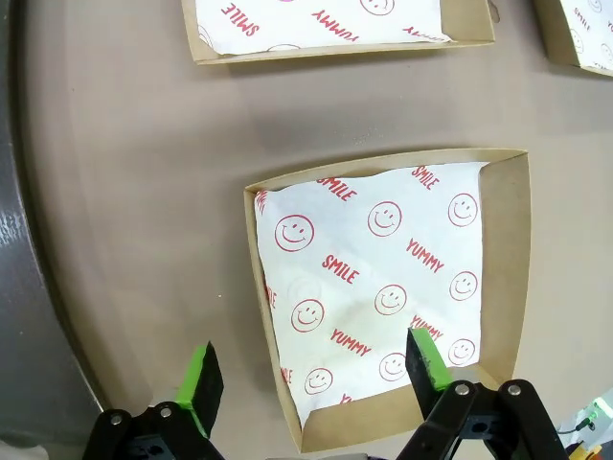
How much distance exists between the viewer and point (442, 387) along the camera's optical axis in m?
0.097

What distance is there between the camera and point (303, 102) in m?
0.151

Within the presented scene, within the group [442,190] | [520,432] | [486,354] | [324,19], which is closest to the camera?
[520,432]

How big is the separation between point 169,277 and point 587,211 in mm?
271

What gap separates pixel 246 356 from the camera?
0.177m

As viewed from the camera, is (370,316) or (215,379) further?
(370,316)

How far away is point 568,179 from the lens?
17.9 cm

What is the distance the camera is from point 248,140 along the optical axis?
15.2 cm

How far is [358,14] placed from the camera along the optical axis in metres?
0.141

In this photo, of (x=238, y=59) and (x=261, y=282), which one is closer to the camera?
(x=238, y=59)

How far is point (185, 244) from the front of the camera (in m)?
0.160

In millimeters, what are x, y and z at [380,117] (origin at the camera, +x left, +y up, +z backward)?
(-36, 56, -157)

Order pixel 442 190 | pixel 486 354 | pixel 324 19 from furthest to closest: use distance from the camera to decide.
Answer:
pixel 486 354 → pixel 442 190 → pixel 324 19

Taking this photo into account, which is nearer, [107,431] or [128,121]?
[107,431]

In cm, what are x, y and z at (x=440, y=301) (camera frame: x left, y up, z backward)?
(-7.6, -3.8, -18.4)

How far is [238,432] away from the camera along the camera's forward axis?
0.622ft

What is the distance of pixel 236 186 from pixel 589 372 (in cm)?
35.0

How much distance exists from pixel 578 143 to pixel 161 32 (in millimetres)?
255

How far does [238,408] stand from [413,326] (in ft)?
0.369

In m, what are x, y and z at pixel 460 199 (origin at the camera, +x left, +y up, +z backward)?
(-0.082, 0.019, -0.171)

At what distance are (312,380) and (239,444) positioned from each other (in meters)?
0.070

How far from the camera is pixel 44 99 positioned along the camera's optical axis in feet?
0.434

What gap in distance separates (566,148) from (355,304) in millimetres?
169
